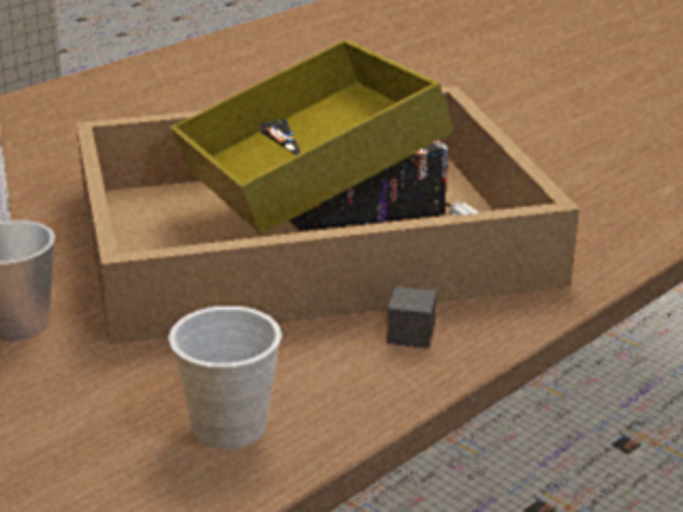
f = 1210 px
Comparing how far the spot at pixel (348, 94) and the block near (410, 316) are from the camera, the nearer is the block near (410, 316).
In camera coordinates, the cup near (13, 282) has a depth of 94.5 cm.
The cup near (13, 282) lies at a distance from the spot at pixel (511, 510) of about 146.9 cm.
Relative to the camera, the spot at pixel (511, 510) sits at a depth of 222.9 cm.
